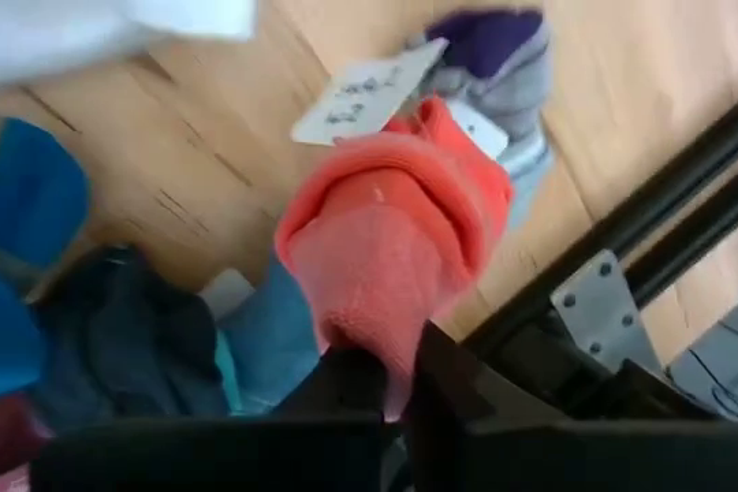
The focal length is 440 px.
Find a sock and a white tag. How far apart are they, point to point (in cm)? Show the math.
Sock: pixel (390, 231), depth ≈ 8.3 cm
White tag: pixel (480, 129), depth ≈ 18.7 cm
Gap in the image plane ≈ 6.8 cm
Depth gap = 18.7 − 8.3 = 10.4 cm
Distance = √(gap in the image plane² + depth gap²) = √(6.8² + 10.4²) = 12.4 cm
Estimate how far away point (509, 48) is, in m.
0.18
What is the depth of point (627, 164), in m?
0.27
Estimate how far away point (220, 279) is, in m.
0.22
